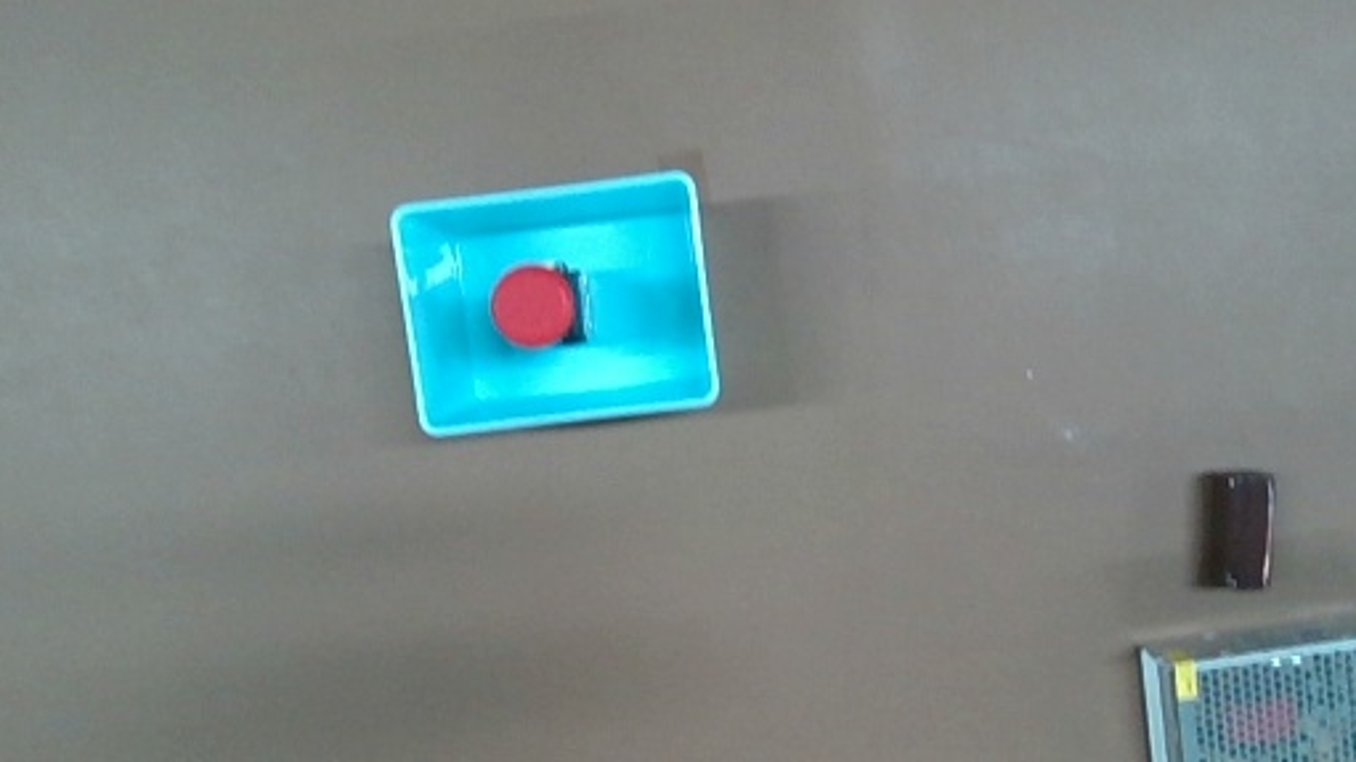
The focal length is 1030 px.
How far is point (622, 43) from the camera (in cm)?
53.7
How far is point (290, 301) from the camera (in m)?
0.555
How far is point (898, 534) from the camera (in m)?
0.562
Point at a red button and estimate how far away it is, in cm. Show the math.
Pixel: (532, 304)
Endpoints: (492, 307), (577, 307)
Size in pixels = 577 - 492 = 85 px
True size ≈ 3.9 cm
Distance from the camera = focal length · true size / size in pixels = 1030 · 3.9 / 85 = 47.3 cm
